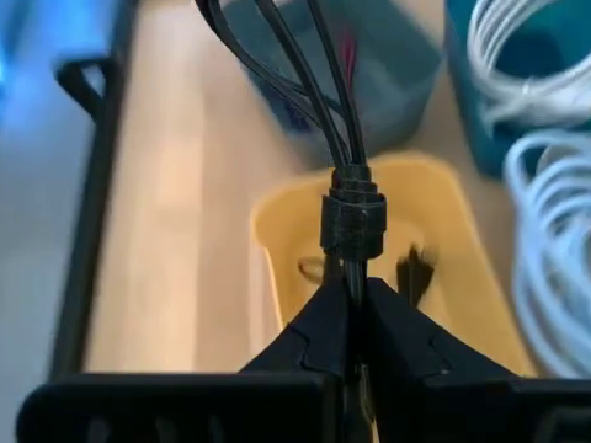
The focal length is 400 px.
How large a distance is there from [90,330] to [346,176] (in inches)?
13.14

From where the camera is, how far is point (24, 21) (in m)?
2.067

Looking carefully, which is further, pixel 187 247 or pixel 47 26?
pixel 47 26

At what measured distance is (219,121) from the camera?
1.402 feet

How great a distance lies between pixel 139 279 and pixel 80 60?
0.276 m

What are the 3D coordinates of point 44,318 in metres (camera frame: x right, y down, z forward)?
(-0.828, 0.320, 1.342)

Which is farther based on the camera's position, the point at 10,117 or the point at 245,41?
the point at 10,117

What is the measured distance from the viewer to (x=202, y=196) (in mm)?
391

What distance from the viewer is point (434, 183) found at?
0.281m

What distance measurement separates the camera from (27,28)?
203.6cm

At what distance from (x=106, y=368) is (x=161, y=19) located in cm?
42.1

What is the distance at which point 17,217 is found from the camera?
1.537 metres

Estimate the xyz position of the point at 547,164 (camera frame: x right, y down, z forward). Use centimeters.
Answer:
(17.5, -4.0, 26.7)

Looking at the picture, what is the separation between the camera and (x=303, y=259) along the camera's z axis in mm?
332

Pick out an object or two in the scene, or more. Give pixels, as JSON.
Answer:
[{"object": "black cable", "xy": [349, 117]}]

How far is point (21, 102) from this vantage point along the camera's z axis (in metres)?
1.808

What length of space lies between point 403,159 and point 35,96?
2029 mm

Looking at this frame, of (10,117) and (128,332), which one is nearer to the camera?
(128,332)
